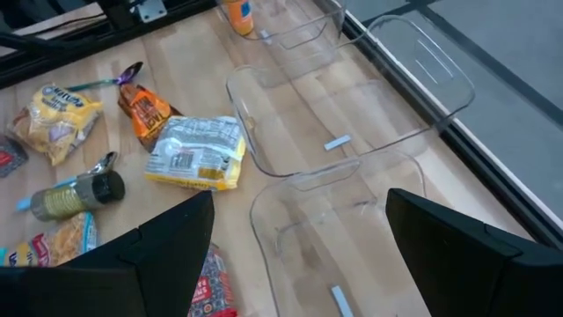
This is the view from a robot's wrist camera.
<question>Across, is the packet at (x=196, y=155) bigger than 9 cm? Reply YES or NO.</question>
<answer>YES</answer>
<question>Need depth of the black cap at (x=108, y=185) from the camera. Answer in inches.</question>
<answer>15.0 in</answer>
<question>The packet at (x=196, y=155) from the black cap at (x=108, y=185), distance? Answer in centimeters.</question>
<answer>12.5 cm</answer>
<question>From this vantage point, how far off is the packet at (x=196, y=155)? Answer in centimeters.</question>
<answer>38.0 cm</answer>
